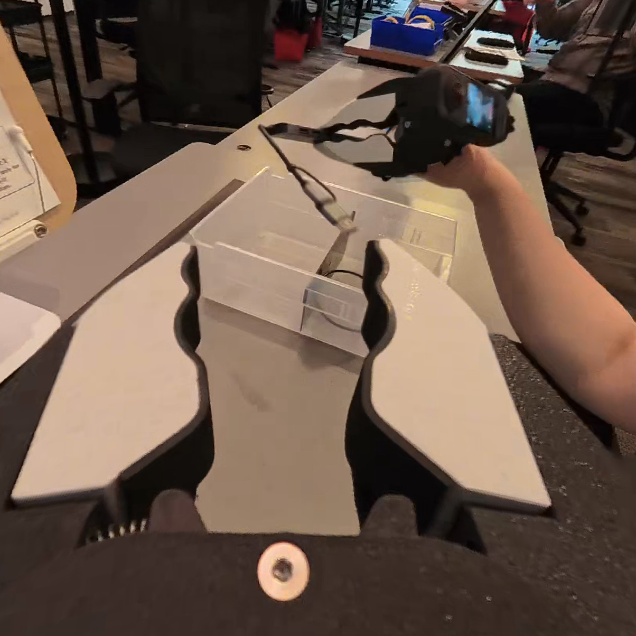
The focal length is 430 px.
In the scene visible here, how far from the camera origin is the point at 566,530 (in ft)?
0.21

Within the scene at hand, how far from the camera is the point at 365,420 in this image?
7.5 centimetres

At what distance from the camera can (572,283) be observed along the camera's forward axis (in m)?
0.45

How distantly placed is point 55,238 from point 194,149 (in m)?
0.39

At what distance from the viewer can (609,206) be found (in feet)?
8.76

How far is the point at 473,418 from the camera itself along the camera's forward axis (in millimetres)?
77

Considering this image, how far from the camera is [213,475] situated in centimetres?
37.9

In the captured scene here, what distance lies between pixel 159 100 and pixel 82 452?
1783mm

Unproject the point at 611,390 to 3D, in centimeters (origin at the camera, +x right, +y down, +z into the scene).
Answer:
(28.9, 6.8, 46.0)

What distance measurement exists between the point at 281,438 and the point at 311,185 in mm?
236

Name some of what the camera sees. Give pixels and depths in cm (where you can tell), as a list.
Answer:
- grey desk (275, 386): 45.6 cm
- clear box (275, 277)

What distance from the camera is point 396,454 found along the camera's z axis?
7.1 centimetres

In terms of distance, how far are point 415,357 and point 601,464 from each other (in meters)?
0.03

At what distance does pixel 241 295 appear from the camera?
50.5 centimetres

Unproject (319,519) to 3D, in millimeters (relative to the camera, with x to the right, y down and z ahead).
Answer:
(-2, 161, 369)
